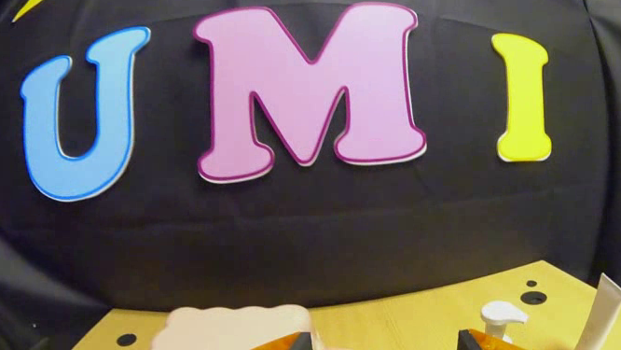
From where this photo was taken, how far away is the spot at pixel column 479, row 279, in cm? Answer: around 54.7 centimeters
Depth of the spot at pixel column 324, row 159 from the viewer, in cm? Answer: around 46.8 centimeters
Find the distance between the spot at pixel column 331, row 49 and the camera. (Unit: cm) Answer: around 43.8 centimeters
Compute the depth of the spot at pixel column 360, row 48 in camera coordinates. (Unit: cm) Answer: around 43.8 centimeters
